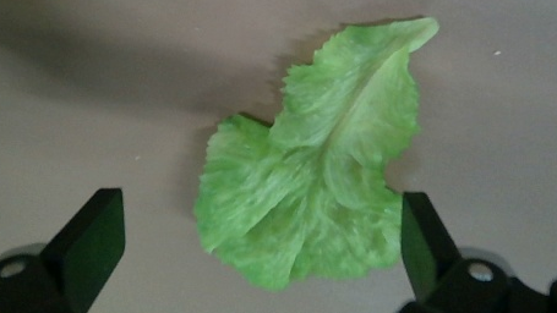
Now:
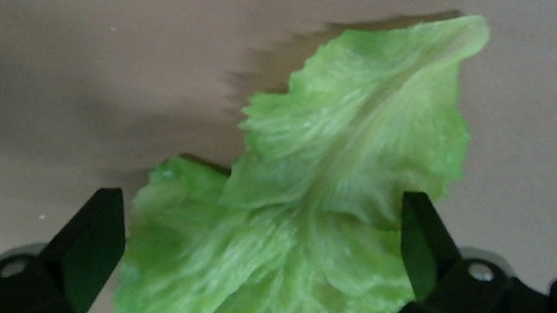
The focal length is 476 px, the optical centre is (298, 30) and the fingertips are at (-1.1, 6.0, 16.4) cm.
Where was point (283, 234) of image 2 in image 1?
[307, 170]
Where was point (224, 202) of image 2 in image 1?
[269, 142]
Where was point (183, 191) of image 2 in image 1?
[240, 136]
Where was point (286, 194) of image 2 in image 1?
[310, 140]
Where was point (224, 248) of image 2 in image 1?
[267, 176]
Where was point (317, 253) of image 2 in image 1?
[330, 184]
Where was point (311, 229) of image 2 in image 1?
[326, 167]
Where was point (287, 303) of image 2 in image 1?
[309, 220]
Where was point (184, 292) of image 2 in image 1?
[241, 203]
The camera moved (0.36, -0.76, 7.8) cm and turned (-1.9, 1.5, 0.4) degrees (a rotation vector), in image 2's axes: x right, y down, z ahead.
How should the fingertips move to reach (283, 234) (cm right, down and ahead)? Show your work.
Same point in image 1: (307, 170)
Lens distortion: small
Without the rotation = (307, 170) rotated by (1.9, -1.5, -0.4) degrees = (295, 153)
Parallax in y = 153 - 234 = -81 px
Pixels from centre = 153 - 30 = 123 px
Depth = (focal length · move down - pixels from centre · move ahead) / parallax = (476 · (-0.76) - 123 · 7.8) / (-81) = (-361.76 - 959.4) / (-81) = -1321.16 / (-81) = 16.3 cm
Right of the camera = (x - centre x) · depth / focal length = (283 - 298) · 16.3 / 476 = -0.5 cm
Down from the camera = (y - centre y) · depth / focal length = (234 - 30) · 16.3 / 476 = 7.0 cm
From the fingertips = (right, down, depth) - fingertips = (-0.5, 7.0, 16.3) - (-1.1, 6.0, 16.4) = (0.6, 1.0, -0.1) cm
Is that point where the fingertips would close? maybe
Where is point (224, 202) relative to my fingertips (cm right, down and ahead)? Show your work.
Same point in image 1: (269, 142)
Lens distortion: small
Without the rotation = (269, 142) rotated by (1.9, -1.5, -0.4) degrees = (257, 126)
Parallax in y = 126 - 202 = -76 px
Pixels from centre = 126 - 30 = 96 px
Depth = (focal length · move down - pixels from centre · move ahead) / parallax = (476 · (-0.76) - 96 · 7.8) / (-76) = (-361.76 - 748.8) / (-76) = -1110.56 / (-76) = 14.6 cm
Right of the camera = (x - centre x) · depth / focal length = (224 - 298) · 14.6 / 476 = -2.3 cm
Down from the camera = (y - centre y) · depth / focal length = (202 - 30) · 14.6 / 476 = 5.3 cm
From the fingertips = (right, down, depth) - fingertips = (-2.3, 5.3, 14.6) - (-1.1, 6.0, 16.4) = (-1.2, -0.7, -1.8) cm
Is that point where the fingertips would close? yes
